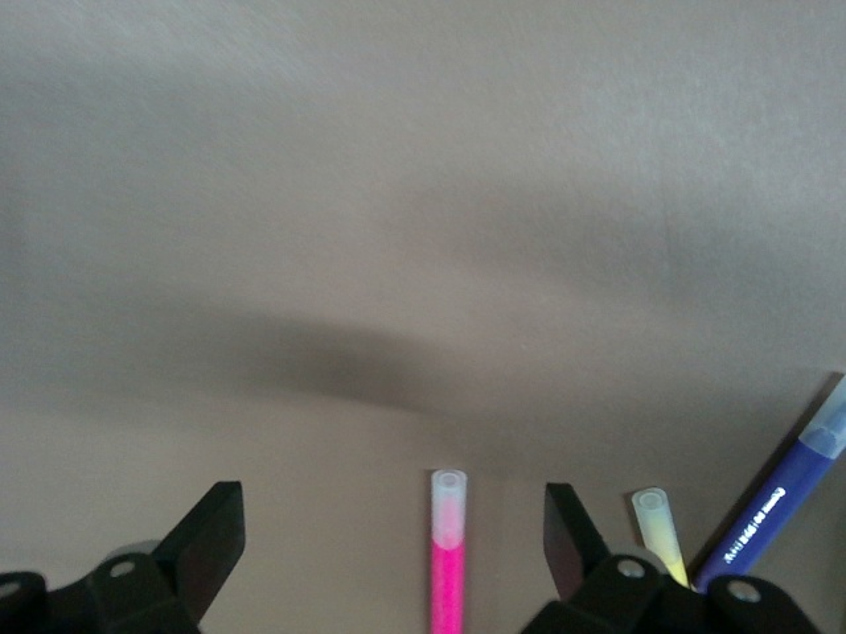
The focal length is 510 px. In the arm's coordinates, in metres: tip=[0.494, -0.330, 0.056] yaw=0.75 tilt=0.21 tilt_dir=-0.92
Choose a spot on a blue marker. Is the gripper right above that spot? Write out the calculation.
Blue marker: at (821, 443)
Where the gripper would land: (406, 419)
Gap right in the image ≈ 0.179 m
Gap up in the image ≈ -0.010 m
Image right, in the arm's axes = (cos(yaw), sin(yaw)) = (cos(0.75), sin(0.75)) = (0.732, 0.682)
Image up, in the arm's axes = (-sin(yaw), cos(yaw)) = (-0.682, 0.732)
Move = gap right × image right + gap up × image up = 0.179 × (0.732, 0.682) + (-0.010) × (-0.682, 0.732) = (0.138, 0.115) m
Goal = tip + move = (0.494, -0.330) + (0.138, 0.115) = (0.632, -0.215) m
Length of the move = √(0.138² + 0.115²) = 0.180 m
Lined up (within 0.02 m)? 0.180 ≥ 0.02, so no
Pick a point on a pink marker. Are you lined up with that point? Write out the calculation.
Pink marker: at (447, 481)
Where the gripper would land: (406, 419)
Gap right in the image ≈ 0.018 m
Gap up in the image ≈ -0.032 m
Image right, in the arm's axes = (cos(yaw), sin(yaw)) = (cos(0.75), sin(0.75)) = (0.732, 0.682)
Image up, in the arm's axes = (-sin(yaw), cos(yaw)) = (-0.682, 0.732)
Move = gap right × image right + gap up × image up = 0.018 × (0.732, 0.682) + (-0.032) × (-0.682, 0.732) = (0.035, -0.011) m
Goal = tip + move = (0.494, -0.330) + (0.035, -0.011) = (0.529, -0.341) m
Length of the move = √(0.035² + (-0.011)²) = 0.037 m
Lined up (within 0.02 m)? 0.037 ≥ 0.02, so no
